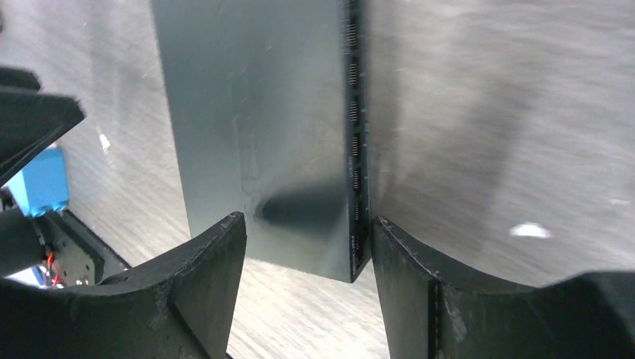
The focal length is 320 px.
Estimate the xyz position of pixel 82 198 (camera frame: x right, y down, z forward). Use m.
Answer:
(-0.209, 0.014, 0.290)

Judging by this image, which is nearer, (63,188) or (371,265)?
(371,265)

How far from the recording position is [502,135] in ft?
0.38

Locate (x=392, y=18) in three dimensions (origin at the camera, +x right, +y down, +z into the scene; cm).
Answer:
(3.0, -6.4, 12.4)

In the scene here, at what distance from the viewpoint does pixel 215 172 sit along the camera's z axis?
16.0cm

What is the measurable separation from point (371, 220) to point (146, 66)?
0.551ft

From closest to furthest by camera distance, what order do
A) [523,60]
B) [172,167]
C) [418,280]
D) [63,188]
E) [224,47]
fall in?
1. [418,280]
2. [523,60]
3. [224,47]
4. [172,167]
5. [63,188]

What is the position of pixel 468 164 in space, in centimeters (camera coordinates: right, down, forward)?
(5.9, -0.7, 12.4)

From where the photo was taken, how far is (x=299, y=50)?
0.12 m

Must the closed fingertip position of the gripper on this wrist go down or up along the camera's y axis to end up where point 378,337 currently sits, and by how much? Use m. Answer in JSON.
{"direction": "down", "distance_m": 0.061}

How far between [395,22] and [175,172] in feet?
0.53

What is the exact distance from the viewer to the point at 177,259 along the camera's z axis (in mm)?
92

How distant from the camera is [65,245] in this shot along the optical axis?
31.2 centimetres

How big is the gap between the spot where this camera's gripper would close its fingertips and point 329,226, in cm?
1.7

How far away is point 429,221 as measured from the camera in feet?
0.45

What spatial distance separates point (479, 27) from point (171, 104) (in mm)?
139

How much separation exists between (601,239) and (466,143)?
54 mm

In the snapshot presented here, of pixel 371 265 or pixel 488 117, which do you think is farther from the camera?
pixel 371 265

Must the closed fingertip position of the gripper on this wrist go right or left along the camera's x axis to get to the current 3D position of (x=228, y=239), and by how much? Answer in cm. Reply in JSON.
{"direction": "left", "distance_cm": 2.9}

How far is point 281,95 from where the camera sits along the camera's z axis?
0.13 meters

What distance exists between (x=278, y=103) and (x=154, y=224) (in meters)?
0.17

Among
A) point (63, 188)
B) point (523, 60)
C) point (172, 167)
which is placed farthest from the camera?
point (63, 188)

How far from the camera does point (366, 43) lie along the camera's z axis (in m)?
0.13

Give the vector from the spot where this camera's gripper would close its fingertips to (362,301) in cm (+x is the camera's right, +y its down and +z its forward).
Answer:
(2.8, 4.2, 1.6)

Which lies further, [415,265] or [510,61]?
[510,61]

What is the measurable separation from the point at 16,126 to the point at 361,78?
15.8 cm

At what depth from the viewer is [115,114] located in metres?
0.23
